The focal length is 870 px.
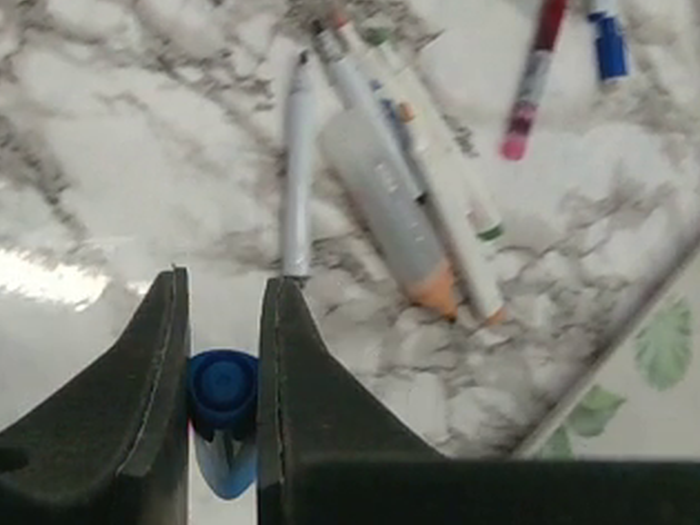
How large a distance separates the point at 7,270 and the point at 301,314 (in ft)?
0.487

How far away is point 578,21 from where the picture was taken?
0.470 meters

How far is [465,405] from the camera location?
1.291ft

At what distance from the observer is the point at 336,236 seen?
33.7cm

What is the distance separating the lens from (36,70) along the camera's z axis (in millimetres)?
247

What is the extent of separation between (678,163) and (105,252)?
1.320 ft

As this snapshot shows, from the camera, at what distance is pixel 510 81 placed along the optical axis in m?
0.422

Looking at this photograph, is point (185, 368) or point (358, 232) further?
point (358, 232)

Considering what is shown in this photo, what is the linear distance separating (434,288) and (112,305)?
142mm

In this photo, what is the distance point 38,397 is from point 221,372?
0.149 metres

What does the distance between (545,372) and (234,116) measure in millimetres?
219

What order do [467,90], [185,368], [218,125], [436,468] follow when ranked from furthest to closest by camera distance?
1. [467,90]
2. [218,125]
3. [185,368]
4. [436,468]

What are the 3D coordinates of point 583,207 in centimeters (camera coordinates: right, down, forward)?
(12.2, -2.9, 46.8)

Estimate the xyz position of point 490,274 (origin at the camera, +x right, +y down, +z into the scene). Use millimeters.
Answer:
(60, 5, 385)

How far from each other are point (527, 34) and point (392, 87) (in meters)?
0.123

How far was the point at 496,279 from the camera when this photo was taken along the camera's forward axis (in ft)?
1.350

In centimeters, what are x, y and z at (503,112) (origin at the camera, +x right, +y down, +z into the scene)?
(7.3, -7.2, 41.8)

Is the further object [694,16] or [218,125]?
[694,16]

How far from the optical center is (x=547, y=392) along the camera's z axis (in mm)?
441

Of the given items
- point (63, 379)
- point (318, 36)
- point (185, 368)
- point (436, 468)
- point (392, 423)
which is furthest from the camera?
point (318, 36)

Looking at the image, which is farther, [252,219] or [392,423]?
[252,219]

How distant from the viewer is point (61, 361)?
0.254 metres

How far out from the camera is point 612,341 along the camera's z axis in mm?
486
